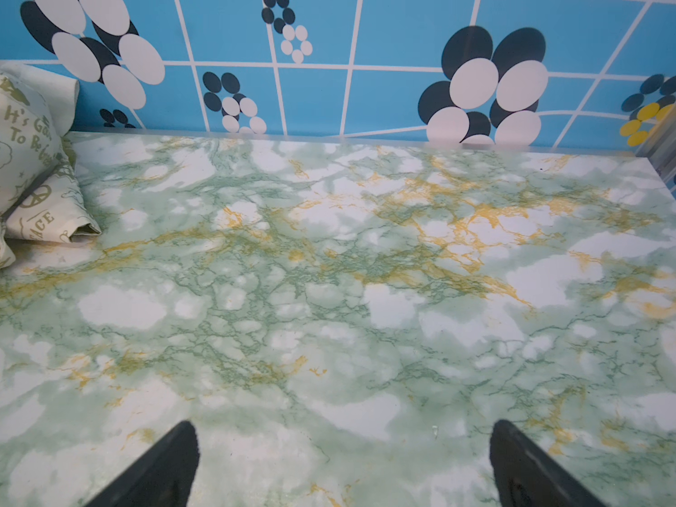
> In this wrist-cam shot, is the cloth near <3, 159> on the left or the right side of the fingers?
left
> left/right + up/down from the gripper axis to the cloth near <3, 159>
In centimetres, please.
left by 30.7 centimetres, up by 4.2 centimetres
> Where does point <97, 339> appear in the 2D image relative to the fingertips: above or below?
above
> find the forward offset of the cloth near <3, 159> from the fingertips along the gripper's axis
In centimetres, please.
about 22.9 centimetres
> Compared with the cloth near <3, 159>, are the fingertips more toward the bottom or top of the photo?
bottom
